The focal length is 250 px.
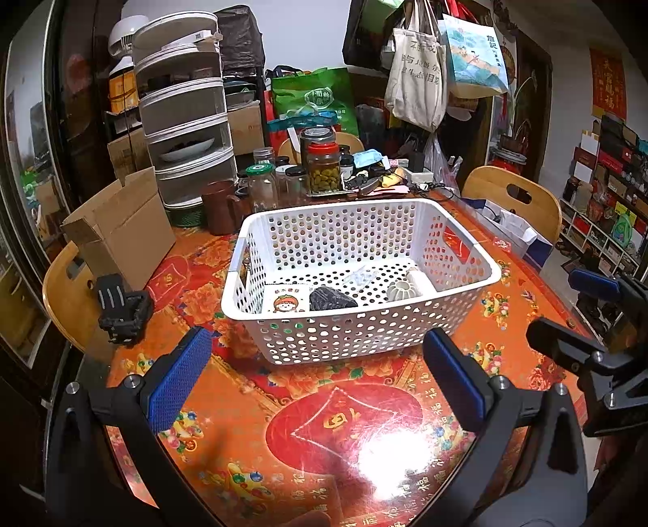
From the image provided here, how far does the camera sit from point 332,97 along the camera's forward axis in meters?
0.971

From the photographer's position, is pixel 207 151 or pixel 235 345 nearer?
pixel 235 345

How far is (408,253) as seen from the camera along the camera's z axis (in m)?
0.438

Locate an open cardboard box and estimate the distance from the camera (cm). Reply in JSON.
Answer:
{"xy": [121, 230], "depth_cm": 35.6}

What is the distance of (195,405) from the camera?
0.249 m

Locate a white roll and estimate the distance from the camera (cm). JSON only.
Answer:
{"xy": [420, 281], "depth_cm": 35.9}

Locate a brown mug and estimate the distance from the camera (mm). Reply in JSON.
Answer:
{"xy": [218, 207], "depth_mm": 531}

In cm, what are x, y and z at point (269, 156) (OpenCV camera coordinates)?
(-13.2, -27.3, 63.8)

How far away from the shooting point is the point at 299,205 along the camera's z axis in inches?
25.35

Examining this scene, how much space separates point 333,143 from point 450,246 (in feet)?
1.467

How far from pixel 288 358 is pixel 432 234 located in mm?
291

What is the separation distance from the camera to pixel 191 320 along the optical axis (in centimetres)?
36.5

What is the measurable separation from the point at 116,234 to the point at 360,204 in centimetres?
43.5

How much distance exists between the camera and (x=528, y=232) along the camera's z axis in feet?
1.861

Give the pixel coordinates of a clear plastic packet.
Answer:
(360, 276)

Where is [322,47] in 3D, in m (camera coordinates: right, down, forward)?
(0.027, -1.182, 1.050)

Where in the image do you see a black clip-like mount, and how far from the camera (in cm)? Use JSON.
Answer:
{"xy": [121, 308], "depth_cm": 30.8}

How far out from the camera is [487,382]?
63mm

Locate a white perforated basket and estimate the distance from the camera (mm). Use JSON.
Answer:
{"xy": [355, 336], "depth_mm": 244}

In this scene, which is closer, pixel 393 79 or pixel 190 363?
pixel 190 363

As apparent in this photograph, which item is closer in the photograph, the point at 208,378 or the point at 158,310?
the point at 208,378

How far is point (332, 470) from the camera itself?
0.190 meters

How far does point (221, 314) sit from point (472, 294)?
1.179ft
